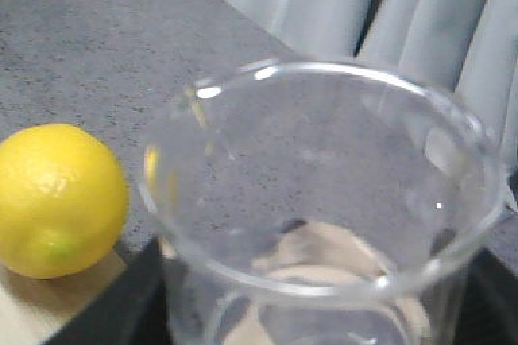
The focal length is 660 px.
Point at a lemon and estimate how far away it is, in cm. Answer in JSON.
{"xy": [50, 187], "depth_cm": 28.0}
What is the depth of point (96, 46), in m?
0.557
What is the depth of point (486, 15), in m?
0.533
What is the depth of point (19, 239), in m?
0.278
